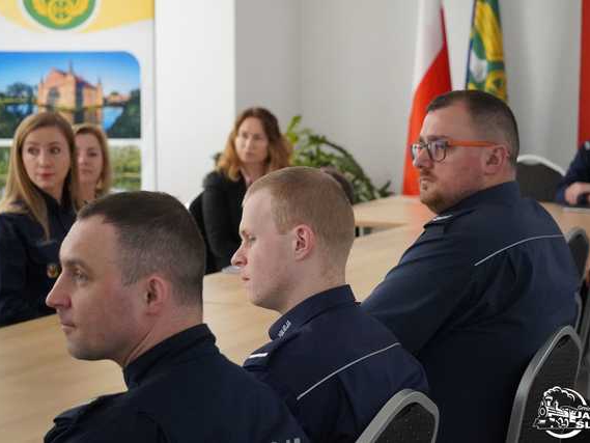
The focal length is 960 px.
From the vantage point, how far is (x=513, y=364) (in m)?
2.12

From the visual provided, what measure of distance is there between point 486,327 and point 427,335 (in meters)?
0.15

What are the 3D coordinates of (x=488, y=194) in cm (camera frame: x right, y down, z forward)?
(49, -7, 240)

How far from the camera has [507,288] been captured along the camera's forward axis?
2189mm

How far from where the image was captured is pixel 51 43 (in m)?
5.54

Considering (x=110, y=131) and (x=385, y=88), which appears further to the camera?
(x=385, y=88)

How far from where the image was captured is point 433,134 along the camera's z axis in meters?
2.56

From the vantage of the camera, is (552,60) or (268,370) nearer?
(268,370)

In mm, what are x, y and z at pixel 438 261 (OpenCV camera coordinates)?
(331, 94, 2208)

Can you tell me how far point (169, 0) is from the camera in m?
7.19

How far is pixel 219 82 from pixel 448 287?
203 inches

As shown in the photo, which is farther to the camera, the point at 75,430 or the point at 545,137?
the point at 545,137

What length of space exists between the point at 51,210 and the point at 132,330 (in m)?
2.19

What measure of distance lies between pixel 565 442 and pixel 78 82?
414cm

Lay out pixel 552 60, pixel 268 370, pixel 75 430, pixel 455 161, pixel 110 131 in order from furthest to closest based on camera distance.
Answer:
1. pixel 552 60
2. pixel 110 131
3. pixel 455 161
4. pixel 268 370
5. pixel 75 430

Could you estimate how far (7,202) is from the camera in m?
3.35

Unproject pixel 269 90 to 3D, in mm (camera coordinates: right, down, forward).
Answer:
(-204, -1026, 7514)

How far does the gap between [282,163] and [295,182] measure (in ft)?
10.5

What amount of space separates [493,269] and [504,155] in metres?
0.42

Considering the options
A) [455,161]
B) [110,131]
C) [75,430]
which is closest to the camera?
[75,430]

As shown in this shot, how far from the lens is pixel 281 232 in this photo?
69.8 inches

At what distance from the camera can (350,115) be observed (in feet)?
25.6

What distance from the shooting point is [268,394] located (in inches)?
53.5
